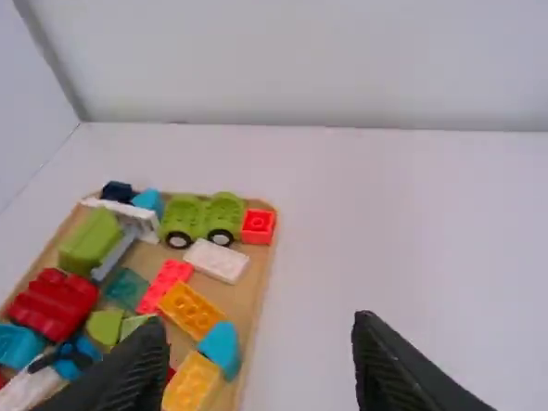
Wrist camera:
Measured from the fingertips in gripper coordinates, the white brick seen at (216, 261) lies 45 millimetres to the left, 150 millimetres down and 242 millimetres forward.
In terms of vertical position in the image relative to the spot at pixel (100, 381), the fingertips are further up.
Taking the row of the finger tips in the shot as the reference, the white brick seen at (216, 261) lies above it.
